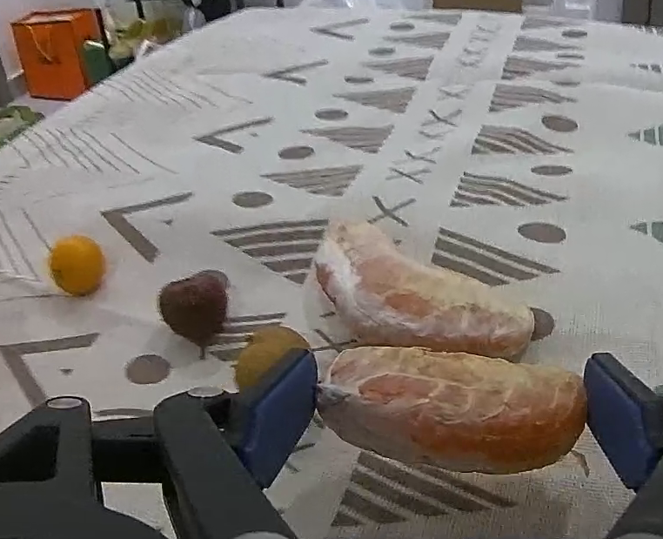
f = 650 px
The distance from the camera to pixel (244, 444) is 10 centimetres.
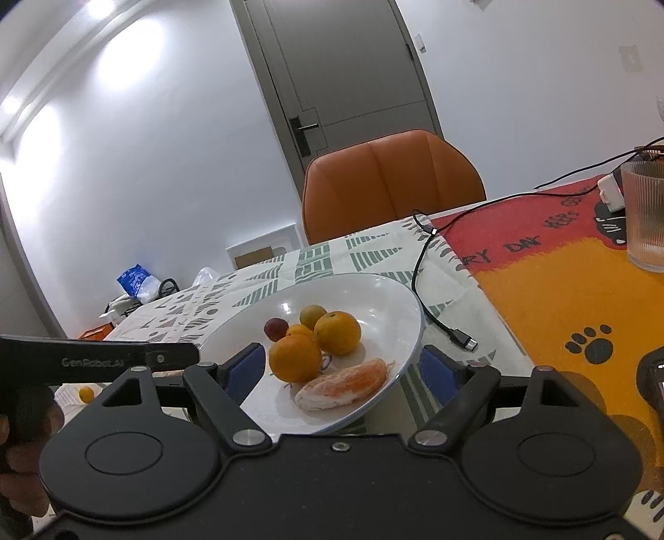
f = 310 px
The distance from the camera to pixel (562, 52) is 47 centimetres.
